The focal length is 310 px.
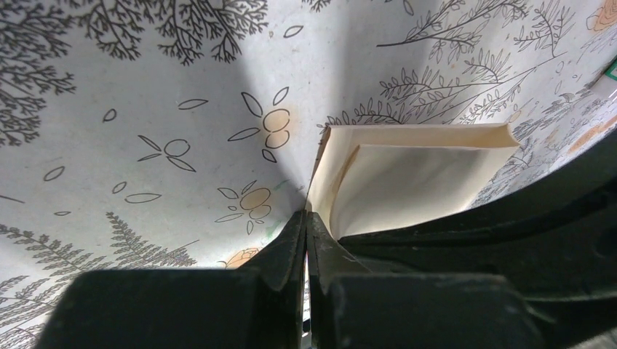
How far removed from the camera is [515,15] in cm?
12.5

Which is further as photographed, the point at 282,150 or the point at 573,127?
the point at 573,127

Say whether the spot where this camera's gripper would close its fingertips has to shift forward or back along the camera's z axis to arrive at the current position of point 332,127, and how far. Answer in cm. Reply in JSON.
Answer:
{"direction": "back", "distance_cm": 3.3}

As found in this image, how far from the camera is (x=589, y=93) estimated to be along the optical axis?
0.768 feet

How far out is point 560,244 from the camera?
0.250ft

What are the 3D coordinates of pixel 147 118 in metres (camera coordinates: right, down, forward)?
(-0.042, -0.015, 0.080)

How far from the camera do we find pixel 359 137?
0.414 feet

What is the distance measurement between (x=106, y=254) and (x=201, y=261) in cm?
3.9

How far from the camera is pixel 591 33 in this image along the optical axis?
170 millimetres

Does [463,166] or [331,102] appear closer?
[331,102]

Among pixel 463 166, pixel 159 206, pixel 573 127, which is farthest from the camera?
pixel 573 127

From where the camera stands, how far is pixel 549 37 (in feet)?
0.490

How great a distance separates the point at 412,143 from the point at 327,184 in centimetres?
4.2

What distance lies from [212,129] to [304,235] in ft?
0.156

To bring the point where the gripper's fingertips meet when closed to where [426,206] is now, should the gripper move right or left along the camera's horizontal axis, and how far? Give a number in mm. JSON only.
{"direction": "right", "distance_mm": 64}

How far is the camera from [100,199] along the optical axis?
0.293 ft

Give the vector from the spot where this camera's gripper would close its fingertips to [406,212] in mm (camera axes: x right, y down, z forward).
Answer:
(54, 0, 19)

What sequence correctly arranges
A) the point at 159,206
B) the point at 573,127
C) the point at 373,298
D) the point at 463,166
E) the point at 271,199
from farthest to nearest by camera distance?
1. the point at 573,127
2. the point at 463,166
3. the point at 271,199
4. the point at 159,206
5. the point at 373,298

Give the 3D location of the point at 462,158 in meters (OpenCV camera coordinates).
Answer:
(0.073, -0.009, 0.149)

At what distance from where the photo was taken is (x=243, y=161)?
0.107 m

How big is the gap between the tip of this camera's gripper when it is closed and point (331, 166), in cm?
3.1

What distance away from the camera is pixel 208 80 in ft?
0.265

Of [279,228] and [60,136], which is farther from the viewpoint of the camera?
[279,228]

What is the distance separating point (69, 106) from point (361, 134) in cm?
9.4

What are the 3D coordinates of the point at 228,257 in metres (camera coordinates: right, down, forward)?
(-0.038, 0.037, 0.145)

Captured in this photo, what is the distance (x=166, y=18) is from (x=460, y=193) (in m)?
0.152
